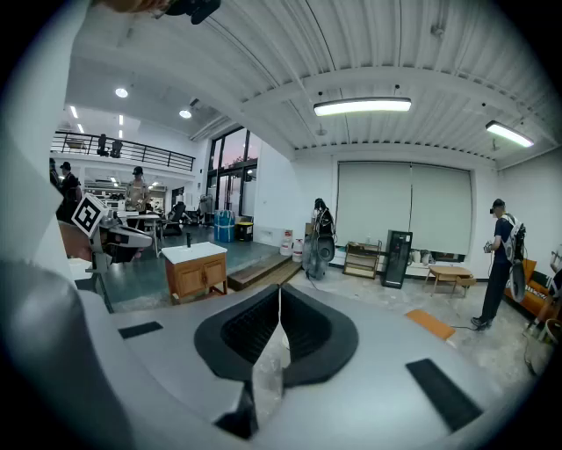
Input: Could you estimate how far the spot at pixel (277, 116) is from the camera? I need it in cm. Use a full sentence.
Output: Seen from the camera, the spot at pixel (277, 116) lies at a depth of 195.7 cm.
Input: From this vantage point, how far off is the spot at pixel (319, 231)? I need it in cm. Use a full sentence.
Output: From the viewpoint of this photo, the spot at pixel (319, 231) is 228.3 cm away.
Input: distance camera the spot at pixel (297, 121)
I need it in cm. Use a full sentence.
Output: The camera sees the spot at pixel (297, 121) at a depth of 207.9 cm.
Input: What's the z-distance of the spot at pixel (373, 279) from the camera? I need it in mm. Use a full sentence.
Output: The range from the camera to the spot at pixel (373, 279) is 2256 mm.
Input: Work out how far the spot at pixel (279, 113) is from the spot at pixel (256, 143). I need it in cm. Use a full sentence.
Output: The straight-line distance between the spot at pixel (279, 113) and the spot at pixel (256, 143) is 288.2 cm.
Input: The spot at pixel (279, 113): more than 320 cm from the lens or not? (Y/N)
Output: N
